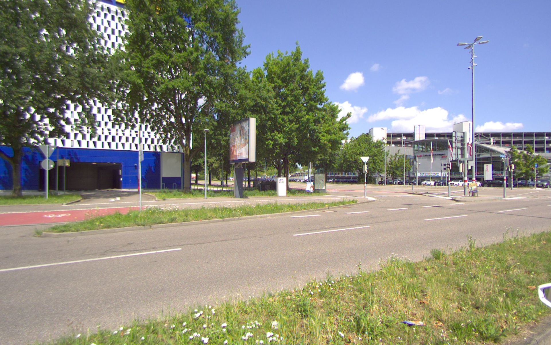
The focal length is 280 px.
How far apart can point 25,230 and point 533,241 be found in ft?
43.3

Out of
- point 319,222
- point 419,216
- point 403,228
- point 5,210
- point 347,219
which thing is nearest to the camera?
point 403,228

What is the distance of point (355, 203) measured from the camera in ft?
57.1

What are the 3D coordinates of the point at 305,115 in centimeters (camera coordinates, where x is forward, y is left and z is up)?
(2781, -274, 557)

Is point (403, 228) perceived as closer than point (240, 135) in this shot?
Yes

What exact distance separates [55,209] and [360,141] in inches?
2646

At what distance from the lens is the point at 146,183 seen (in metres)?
35.4

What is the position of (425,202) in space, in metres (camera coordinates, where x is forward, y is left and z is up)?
(17.20, -8.98, -1.65)

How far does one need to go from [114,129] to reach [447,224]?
35490mm

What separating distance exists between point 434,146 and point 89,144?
7680 centimetres

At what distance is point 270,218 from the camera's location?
10619 mm

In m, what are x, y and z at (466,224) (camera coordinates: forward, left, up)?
(8.79, -5.88, -1.51)

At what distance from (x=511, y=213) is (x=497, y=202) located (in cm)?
637

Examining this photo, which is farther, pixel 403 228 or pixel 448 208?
pixel 448 208

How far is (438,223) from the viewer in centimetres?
923

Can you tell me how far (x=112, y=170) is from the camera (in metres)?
45.4

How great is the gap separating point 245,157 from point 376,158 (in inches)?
2185

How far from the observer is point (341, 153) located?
71298 mm

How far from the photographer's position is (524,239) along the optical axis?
597 cm

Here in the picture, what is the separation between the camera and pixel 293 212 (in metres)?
12.6

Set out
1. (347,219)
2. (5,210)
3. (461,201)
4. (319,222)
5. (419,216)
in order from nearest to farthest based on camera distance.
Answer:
1. (319,222)
2. (347,219)
3. (419,216)
4. (5,210)
5. (461,201)

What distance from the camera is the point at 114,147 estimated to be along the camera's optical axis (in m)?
33.4

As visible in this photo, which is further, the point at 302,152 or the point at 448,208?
the point at 302,152
